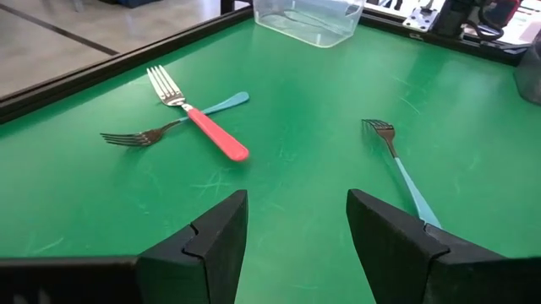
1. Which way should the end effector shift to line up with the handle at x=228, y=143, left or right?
left
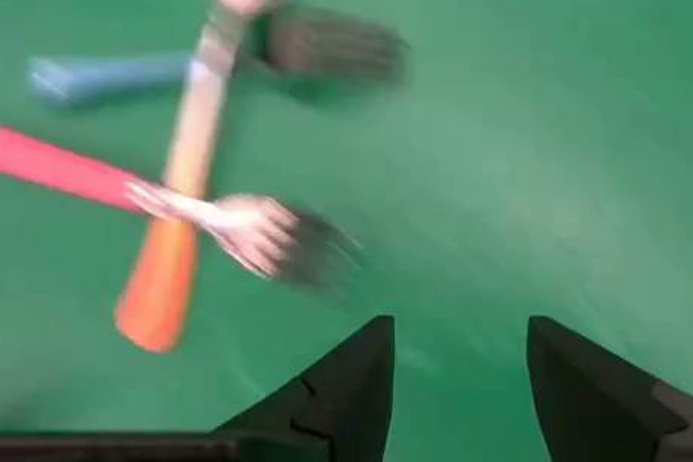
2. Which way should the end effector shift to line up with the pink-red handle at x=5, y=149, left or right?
left
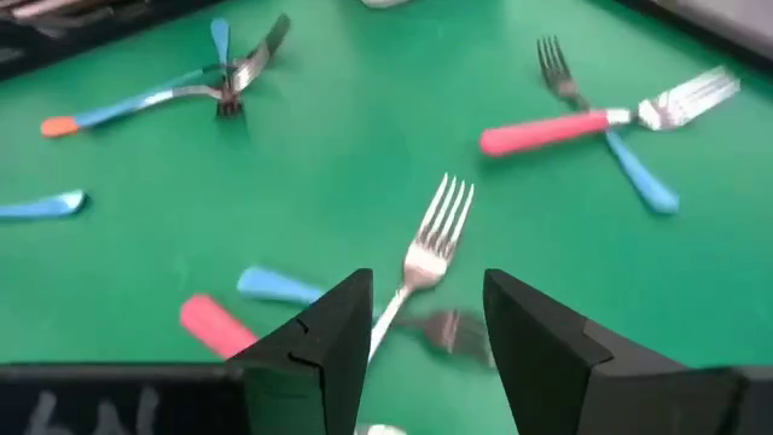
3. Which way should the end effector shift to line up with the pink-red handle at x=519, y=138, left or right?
right
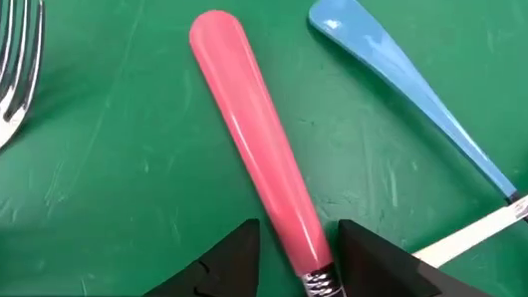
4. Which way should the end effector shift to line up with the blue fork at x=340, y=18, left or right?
right
